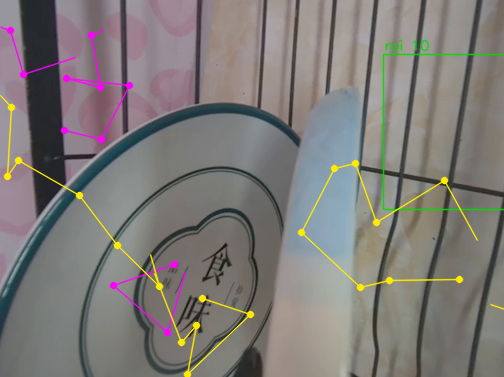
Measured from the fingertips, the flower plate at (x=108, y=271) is 0.09 m away.
